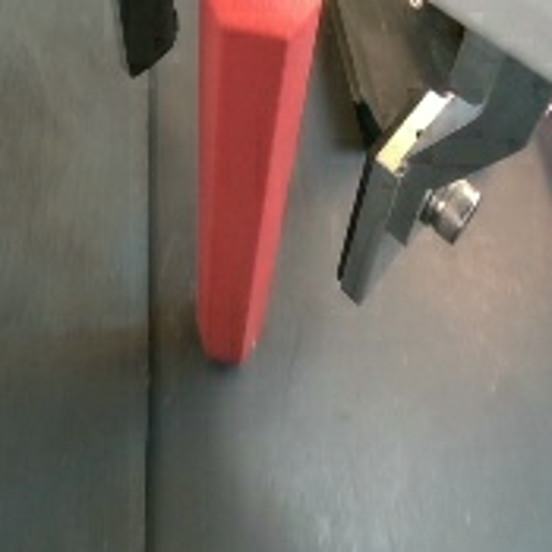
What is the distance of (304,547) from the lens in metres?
0.218

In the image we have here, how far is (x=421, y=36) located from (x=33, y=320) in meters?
0.295

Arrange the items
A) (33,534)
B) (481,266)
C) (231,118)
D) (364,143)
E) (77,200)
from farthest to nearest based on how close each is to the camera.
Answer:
(364,143), (481,266), (77,200), (33,534), (231,118)

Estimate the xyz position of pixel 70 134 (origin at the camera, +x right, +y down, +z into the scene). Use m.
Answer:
(-0.101, -0.052, 0.230)

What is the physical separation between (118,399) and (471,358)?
177 mm

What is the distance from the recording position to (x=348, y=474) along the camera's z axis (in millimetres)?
233

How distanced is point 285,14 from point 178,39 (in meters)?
0.233

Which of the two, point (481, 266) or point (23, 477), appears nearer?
point (23, 477)

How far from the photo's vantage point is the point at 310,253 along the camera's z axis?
277mm

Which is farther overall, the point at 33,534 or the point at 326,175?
the point at 326,175

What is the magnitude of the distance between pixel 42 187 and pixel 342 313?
155 millimetres

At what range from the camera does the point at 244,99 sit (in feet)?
0.437

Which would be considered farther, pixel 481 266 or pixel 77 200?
pixel 481 266

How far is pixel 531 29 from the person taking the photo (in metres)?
0.069

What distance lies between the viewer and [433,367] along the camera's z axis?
26.0 centimetres

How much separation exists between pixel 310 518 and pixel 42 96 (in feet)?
0.631

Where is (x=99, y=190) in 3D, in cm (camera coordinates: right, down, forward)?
(-8.7, -3.2, 23.4)

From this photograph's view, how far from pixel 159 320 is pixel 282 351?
0.064 m

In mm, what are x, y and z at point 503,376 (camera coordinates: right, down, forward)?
(113, 38, 263)

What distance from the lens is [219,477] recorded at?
0.734 ft

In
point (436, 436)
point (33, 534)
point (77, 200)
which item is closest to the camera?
point (33, 534)

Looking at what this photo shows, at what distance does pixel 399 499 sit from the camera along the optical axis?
23.2 cm

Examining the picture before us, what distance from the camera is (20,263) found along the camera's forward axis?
18.7 centimetres
